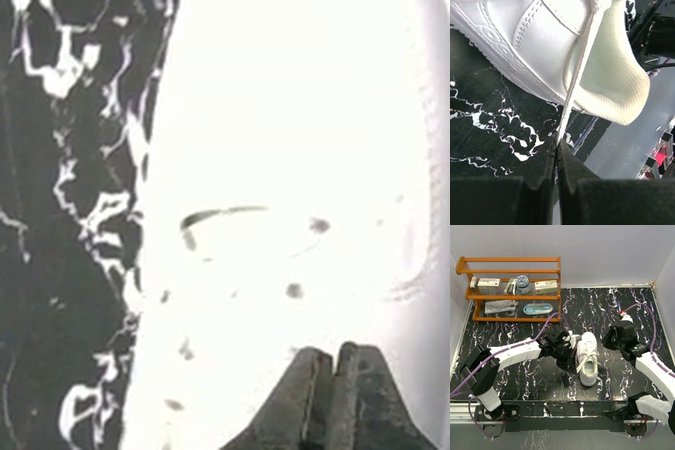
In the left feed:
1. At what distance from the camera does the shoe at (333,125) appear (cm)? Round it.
Somewhere near 21 centimeters.
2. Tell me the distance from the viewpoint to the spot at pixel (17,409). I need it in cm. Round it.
Roughly 35 centimeters.
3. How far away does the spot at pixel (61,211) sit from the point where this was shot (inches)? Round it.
It's about 13 inches away.
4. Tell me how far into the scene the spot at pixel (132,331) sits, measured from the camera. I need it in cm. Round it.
Around 32 centimeters.
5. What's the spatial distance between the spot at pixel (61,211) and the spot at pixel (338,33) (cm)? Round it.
Best guess: 14 centimeters.
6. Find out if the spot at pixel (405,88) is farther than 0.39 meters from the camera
no
